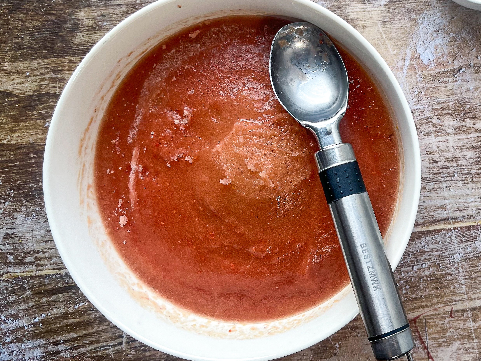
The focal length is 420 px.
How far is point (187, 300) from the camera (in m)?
0.289
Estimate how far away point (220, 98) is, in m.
0.270
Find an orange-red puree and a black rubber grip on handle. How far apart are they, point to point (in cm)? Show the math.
Orange-red puree: at (230, 177), depth: about 26.5 cm
Black rubber grip on handle: at (342, 181), depth: about 23.7 cm
Offset across the image: about 6.4 cm
Depth offset = 26.5 - 23.7 = 2.8 cm
Straight-line distance = sqrt(offset across the image^2 + depth offset^2) = sqrt(6.4^2 + 2.8^2) = 7.0 cm
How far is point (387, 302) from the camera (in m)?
0.232
